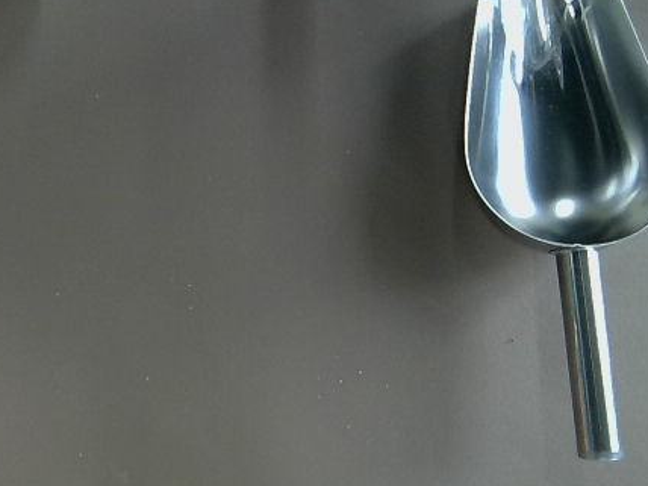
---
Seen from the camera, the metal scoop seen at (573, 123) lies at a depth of 355 millimeters.
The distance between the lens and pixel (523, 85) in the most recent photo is 363 millimeters.
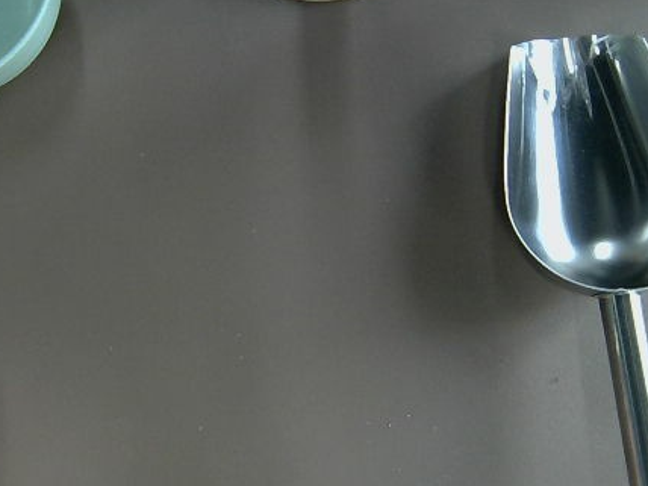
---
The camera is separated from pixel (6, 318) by 381 millimeters.
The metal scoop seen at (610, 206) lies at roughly 363 millimeters from the camera.
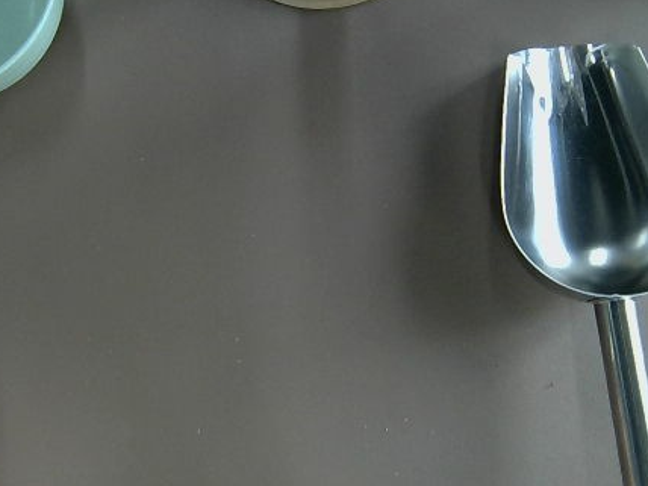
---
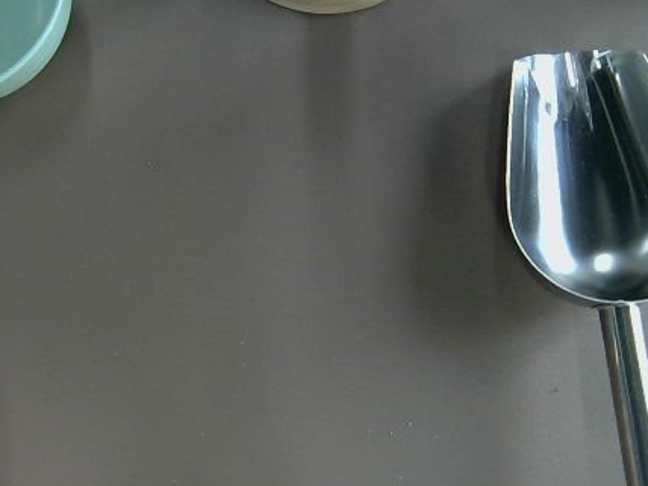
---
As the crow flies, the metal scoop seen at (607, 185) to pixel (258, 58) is 201 millimeters.
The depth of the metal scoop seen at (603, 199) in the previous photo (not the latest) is 369 millimeters.
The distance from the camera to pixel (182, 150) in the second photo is 392 millimeters.
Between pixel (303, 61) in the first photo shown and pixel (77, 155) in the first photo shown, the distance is 133 millimeters.
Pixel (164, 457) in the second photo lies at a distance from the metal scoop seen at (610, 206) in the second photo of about 267 millimeters.
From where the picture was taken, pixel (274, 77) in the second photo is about 397 millimeters away.
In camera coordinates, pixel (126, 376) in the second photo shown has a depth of 379 millimeters.
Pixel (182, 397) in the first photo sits 365 millimeters from the camera.
